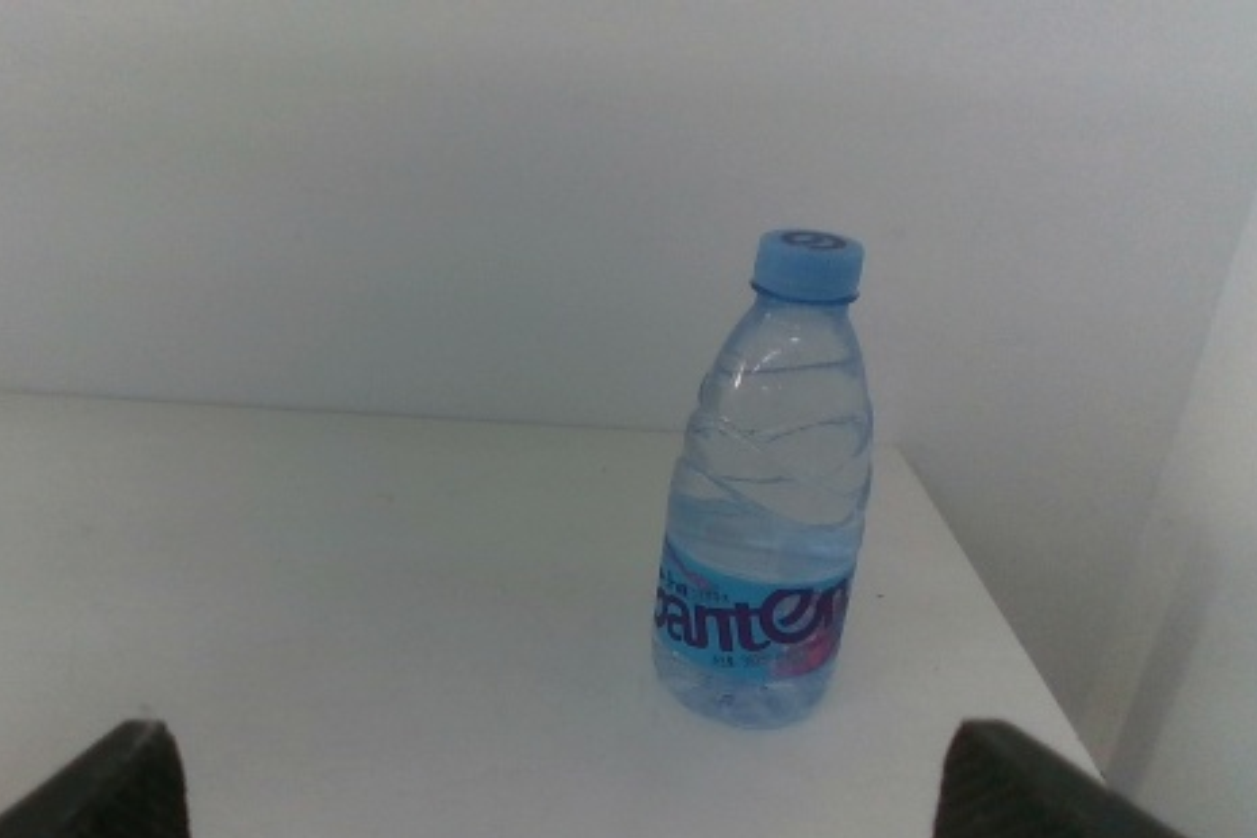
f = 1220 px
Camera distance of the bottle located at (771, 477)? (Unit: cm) 37.0cm
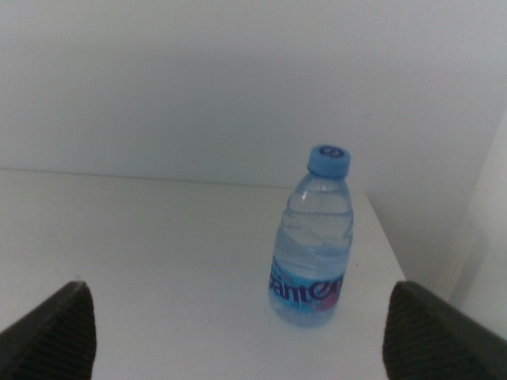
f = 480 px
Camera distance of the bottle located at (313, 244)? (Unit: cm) 37.8cm
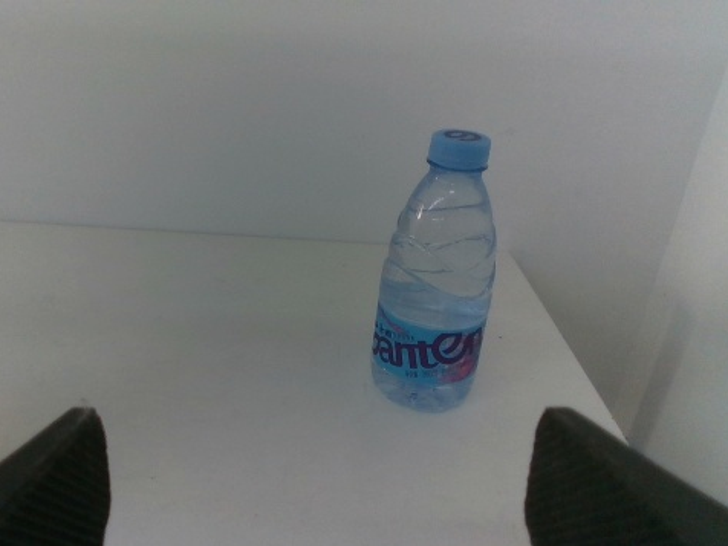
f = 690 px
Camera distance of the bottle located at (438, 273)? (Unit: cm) 37.0cm
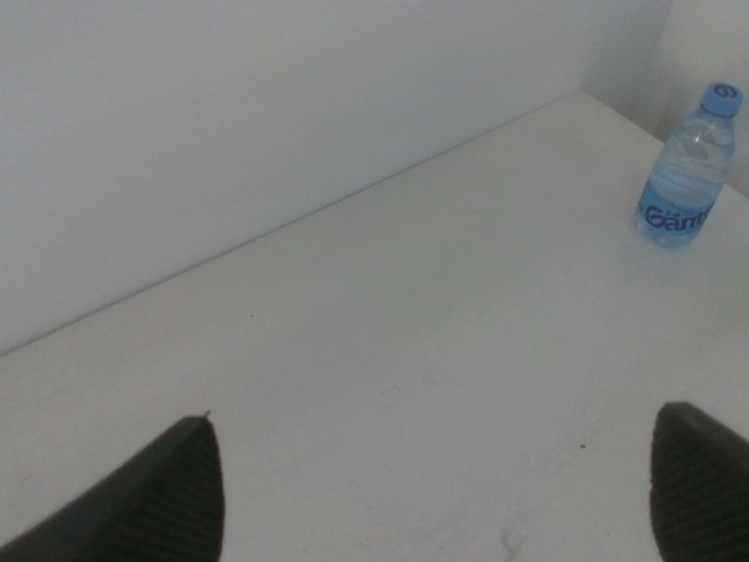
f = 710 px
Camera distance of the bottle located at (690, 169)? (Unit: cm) 61.8cm
